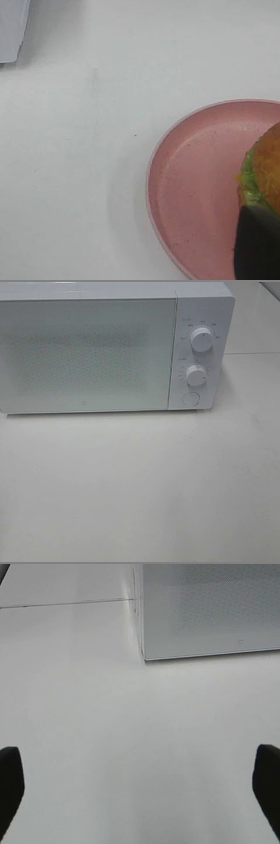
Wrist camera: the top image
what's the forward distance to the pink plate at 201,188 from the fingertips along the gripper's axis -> About 24.3 centimeters along the axis.
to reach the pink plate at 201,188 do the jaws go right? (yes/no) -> yes
